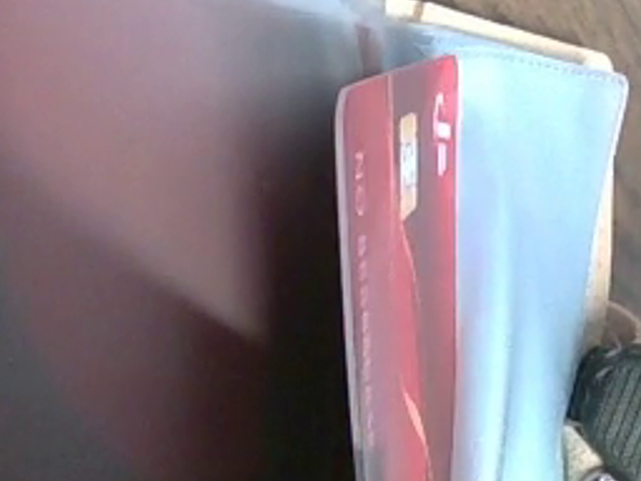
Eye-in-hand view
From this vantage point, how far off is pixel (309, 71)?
4.1 inches
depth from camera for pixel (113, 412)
3.5 inches
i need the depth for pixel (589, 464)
6.4 inches
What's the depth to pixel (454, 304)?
5.0 inches
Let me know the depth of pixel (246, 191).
3.9 inches
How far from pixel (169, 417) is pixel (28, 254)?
0.9 inches
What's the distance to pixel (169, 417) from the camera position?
3.7 inches
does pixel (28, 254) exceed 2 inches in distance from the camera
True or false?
True
